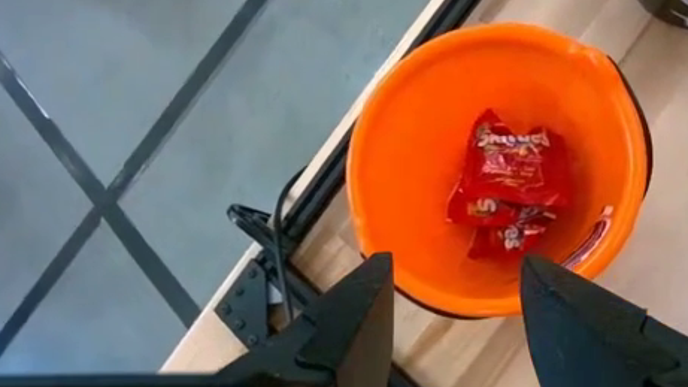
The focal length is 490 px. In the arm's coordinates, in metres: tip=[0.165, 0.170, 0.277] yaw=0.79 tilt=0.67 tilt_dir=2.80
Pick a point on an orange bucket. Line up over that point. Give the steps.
Orange bucket: at (515, 70)
Spot straight below the gripper: (548, 301)
Offset right in the picture ~ -0.002 m
Offset up in the picture ~ 0.139 m
Picture right, in the arm's axes = (cos(yaw), sin(yaw)) = (cos(0.79), sin(0.79)) = (0.704, 0.710)
Picture up, in the arm's axes = (-sin(yaw), cos(yaw)) = (-0.710, 0.704)
Move = offset right * picture right + offset up * picture up = -0.002 * (0.704, 0.710) + 0.139 * (-0.710, 0.704) = (-0.100, 0.096) m
New position = tip + move = (0.165, 0.170) + (-0.100, 0.096) = (0.065, 0.266) m
Distance to move = sqrt((-0.100)**2 + 0.096**2) = 0.139 m
Lined up before the move (within 0.02 m)? 0.139 >= 0.02, so no
